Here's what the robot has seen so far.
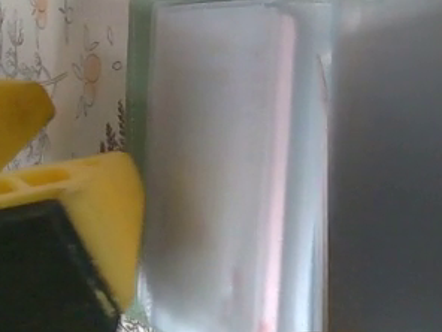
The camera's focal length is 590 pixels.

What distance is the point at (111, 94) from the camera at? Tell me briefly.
The point at (111, 94) sits 0.220 metres from the camera.
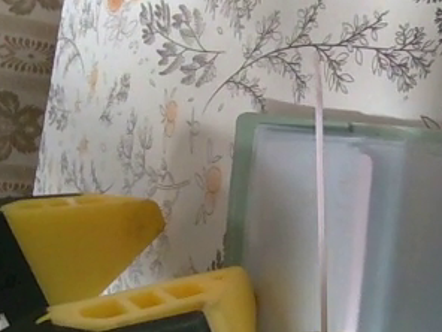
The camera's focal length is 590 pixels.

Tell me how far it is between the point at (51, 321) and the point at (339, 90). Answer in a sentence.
A string stretched from the point at (51, 321) to the point at (339, 90) would measure 0.100 metres.
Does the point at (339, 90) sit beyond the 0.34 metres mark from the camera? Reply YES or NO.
NO
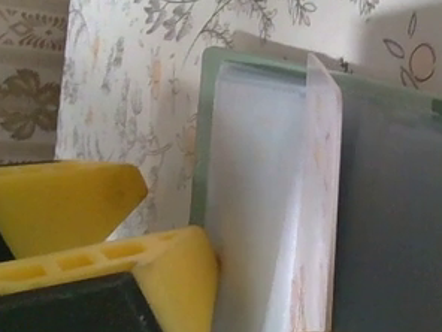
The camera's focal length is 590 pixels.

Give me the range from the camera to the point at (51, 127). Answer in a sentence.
From the look of it, the point at (51, 127) is 0.606 metres from the camera.
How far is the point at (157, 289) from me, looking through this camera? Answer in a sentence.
From the viewpoint of this photo, the point at (157, 289) is 0.137 metres away.
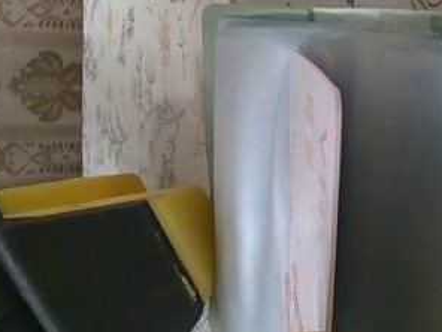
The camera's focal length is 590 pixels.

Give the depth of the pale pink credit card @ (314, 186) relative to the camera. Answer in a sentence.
The distance from the camera to the pale pink credit card @ (314, 186) is 0.111 metres.
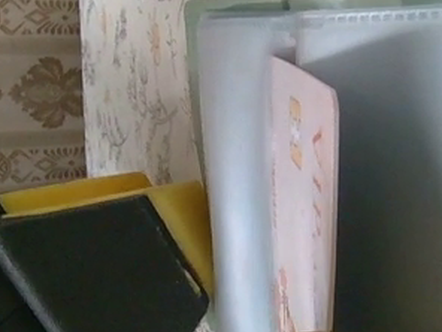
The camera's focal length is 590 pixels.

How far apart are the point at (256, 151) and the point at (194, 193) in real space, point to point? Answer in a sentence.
A string stretched from the point at (256, 151) to the point at (194, 193) would measure 0.041 metres.
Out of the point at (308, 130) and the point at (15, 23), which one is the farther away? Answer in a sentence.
Of the point at (308, 130) and the point at (15, 23), the camera is farther from the point at (15, 23).
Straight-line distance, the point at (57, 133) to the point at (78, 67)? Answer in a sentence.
The straight-line distance between the point at (57, 133) and the point at (78, 67) is 0.068 metres.
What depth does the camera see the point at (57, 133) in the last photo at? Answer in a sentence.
From the lens, the point at (57, 133) in the last photo is about 0.601 metres away.
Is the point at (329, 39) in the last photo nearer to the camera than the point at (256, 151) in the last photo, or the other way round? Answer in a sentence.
Of the point at (256, 151) in the last photo and the point at (329, 39) in the last photo, the camera is closer to the point at (329, 39) in the last photo.
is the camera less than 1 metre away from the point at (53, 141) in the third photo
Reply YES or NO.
YES
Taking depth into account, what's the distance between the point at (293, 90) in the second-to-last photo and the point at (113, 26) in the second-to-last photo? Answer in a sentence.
Taking depth into account, the point at (293, 90) in the second-to-last photo and the point at (113, 26) in the second-to-last photo are 0.271 metres apart.
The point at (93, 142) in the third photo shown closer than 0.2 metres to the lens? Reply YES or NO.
NO
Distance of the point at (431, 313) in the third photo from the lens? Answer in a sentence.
The z-distance from the camera to the point at (431, 313) in the third photo is 0.094 metres.
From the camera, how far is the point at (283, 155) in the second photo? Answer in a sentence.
Seen from the camera, the point at (283, 155) in the second photo lies at a depth of 0.170 metres.
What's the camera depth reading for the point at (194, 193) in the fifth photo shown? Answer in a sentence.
From the look of it, the point at (194, 193) in the fifth photo shown is 0.174 metres from the camera.
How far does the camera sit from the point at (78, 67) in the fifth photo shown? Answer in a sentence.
The point at (78, 67) in the fifth photo shown sits 0.588 metres from the camera.
